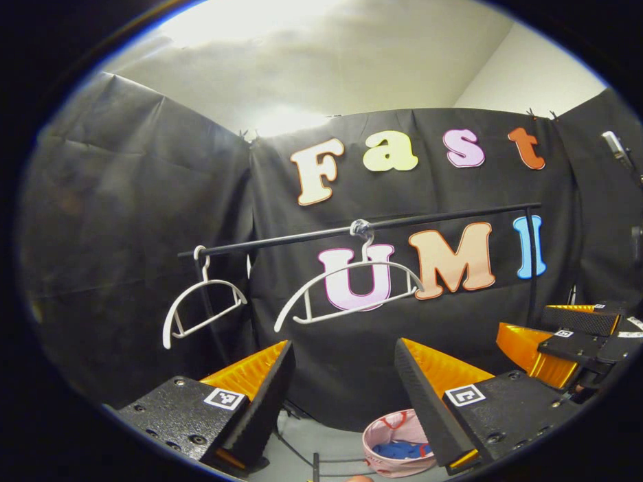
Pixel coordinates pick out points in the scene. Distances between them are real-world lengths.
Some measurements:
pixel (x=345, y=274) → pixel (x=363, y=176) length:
0.485 meters
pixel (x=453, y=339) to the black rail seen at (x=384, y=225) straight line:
0.668 meters
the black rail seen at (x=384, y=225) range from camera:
0.407 meters
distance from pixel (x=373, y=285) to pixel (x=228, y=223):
0.658 meters
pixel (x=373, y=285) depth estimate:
0.851 meters
